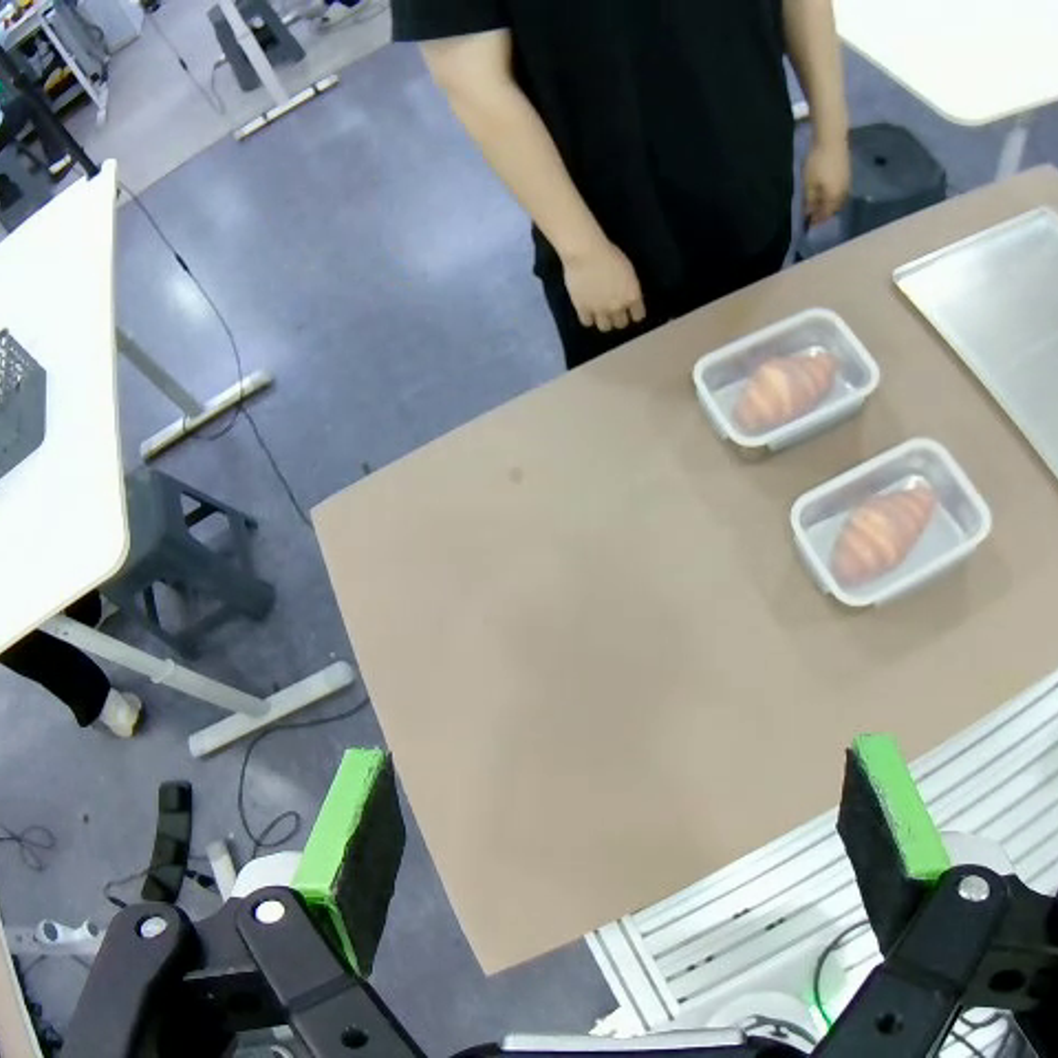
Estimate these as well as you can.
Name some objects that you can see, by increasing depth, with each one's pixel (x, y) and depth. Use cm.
- croissant: [878, 536]; 79.3 cm
- clear plastic container: [962, 521]; 80.8 cm
- croissant: [779, 391]; 88.0 cm
- clear plastic container: [721, 375]; 91.3 cm
- gray plastic stool: [162, 510]; 163.0 cm
- gray plastic stool: [893, 175]; 163.5 cm
- white table: [243, 34]; 256.0 cm

